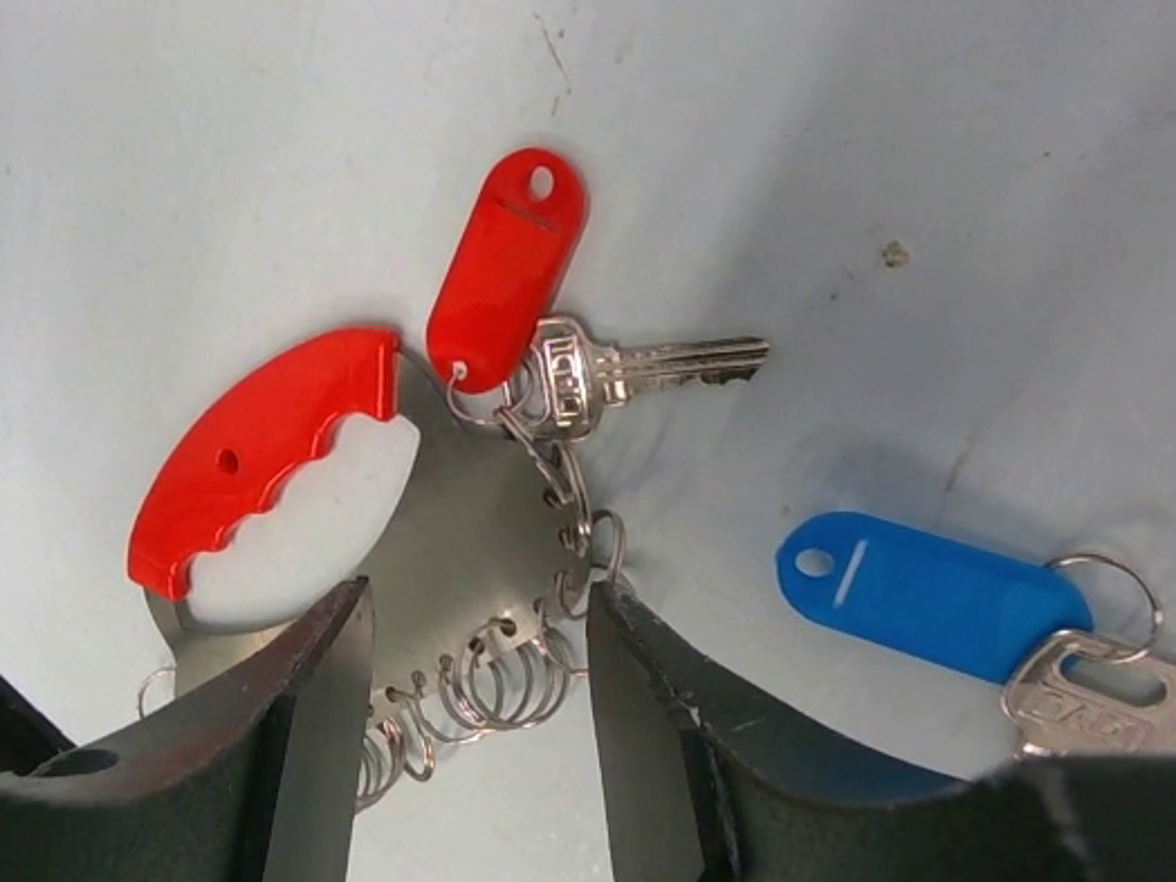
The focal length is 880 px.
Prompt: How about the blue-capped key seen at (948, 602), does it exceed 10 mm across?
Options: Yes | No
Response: Yes

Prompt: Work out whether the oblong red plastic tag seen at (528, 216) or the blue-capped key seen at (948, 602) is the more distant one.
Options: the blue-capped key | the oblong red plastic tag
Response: the oblong red plastic tag

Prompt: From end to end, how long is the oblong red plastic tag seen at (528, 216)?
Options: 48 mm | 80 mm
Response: 48 mm

